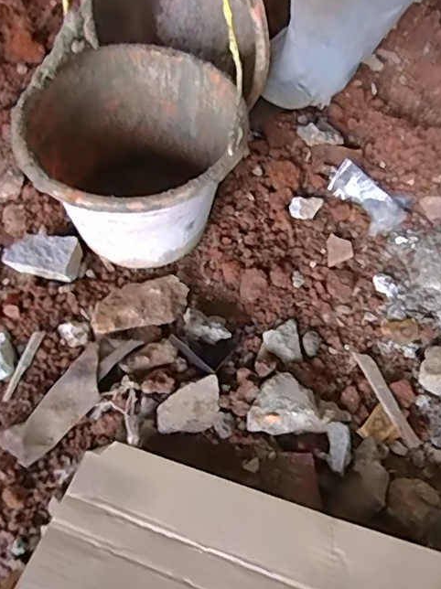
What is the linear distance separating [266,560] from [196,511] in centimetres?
8.1

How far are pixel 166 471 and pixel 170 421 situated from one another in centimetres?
6.5

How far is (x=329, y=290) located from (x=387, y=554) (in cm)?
35.0

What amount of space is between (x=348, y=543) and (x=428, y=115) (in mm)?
718

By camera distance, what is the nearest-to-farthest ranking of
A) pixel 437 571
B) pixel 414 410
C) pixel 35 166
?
pixel 437 571
pixel 35 166
pixel 414 410

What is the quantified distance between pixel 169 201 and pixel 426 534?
45.3 centimetres

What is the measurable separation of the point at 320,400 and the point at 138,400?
225mm

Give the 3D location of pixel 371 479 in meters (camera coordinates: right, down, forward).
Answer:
(0.169, 0.208, 0.574)

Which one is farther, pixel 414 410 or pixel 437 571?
pixel 414 410

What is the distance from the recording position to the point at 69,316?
694 mm

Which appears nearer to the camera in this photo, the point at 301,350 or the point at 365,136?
the point at 301,350

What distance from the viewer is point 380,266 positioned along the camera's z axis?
2.444 feet

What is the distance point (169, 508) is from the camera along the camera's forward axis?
512 millimetres

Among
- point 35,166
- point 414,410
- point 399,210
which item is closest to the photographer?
point 35,166

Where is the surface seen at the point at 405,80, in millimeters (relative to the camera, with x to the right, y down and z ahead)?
(343, -397, 934)

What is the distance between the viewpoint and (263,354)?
66.4 centimetres

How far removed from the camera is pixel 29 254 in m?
0.700

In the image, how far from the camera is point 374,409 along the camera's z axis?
640 millimetres

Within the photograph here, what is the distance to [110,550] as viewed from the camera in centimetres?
49.5

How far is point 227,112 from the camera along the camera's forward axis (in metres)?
0.669

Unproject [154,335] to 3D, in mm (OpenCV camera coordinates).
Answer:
(-87, 53, 671)

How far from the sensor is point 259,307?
70.6 centimetres

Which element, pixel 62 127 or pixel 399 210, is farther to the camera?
pixel 399 210
